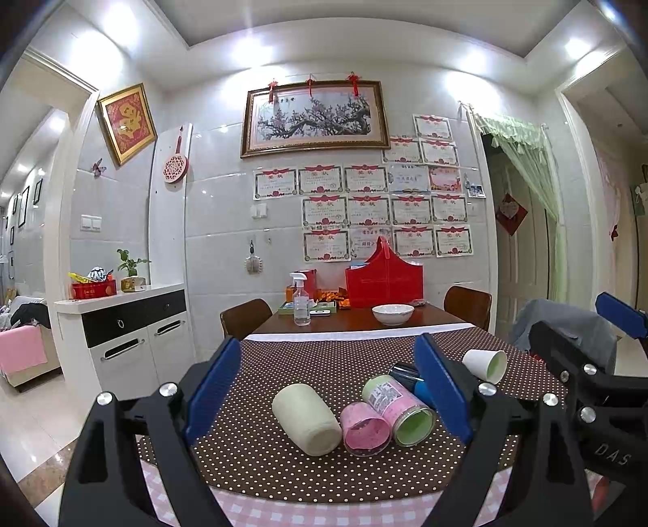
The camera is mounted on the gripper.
the brown dotted mat at pixel (x=284, y=470) observed depth	24.9 cm
measured depth of the white bowl at pixel (x=393, y=314)	90.8 cm
closest to lens, the spray bottle at pixel (x=301, y=300) or the white paper cup at pixel (x=486, y=365)	the white paper cup
the cream cup at pixel (x=306, y=420) distance to camera	29.0 cm
the red box at pixel (x=385, y=282) depth value	129.0 cm
depth to the dark blue cup at pixel (x=409, y=377)	40.2 cm
the brown dotted mat at pixel (x=284, y=470)–the cream cup at pixel (x=306, y=420) distance	8.2 cm
the spot at pixel (x=312, y=162) depth value	147.8 cm
